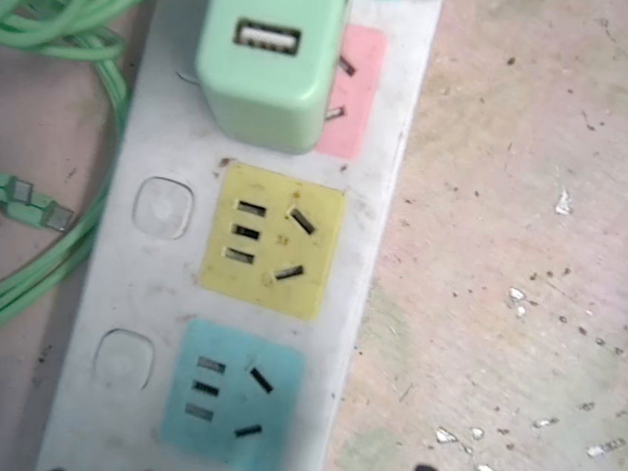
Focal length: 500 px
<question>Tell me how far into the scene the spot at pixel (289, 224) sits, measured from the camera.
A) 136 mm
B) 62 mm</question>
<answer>A</answer>
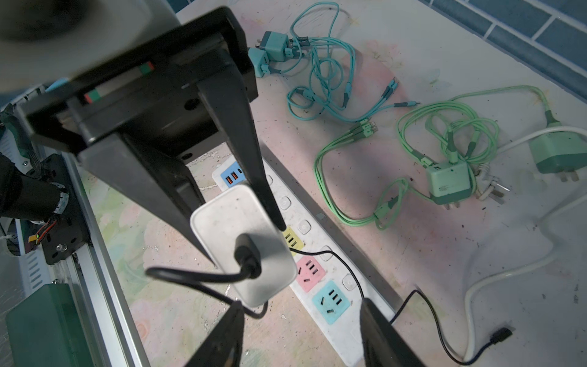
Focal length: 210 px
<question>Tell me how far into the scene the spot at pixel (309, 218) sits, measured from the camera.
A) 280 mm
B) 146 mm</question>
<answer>A</answer>
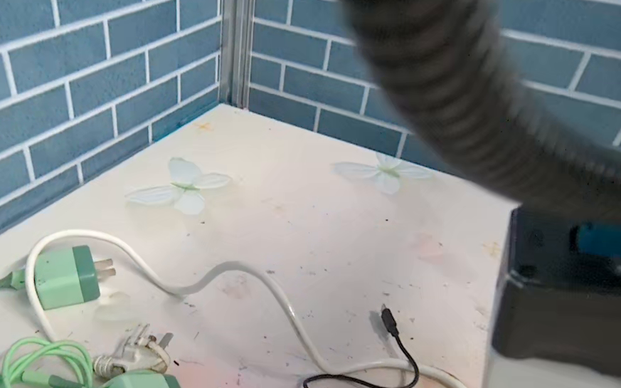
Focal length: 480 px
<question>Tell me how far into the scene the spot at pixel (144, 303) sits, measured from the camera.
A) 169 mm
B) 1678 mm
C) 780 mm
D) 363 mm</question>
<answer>D</answer>
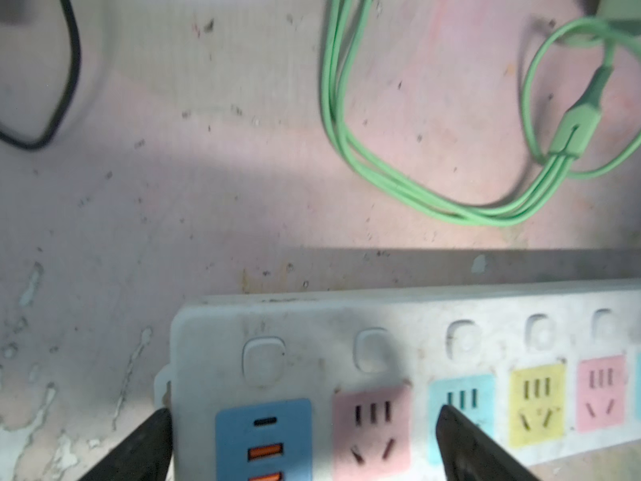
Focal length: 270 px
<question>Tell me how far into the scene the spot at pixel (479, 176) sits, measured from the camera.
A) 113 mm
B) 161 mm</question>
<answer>B</answer>
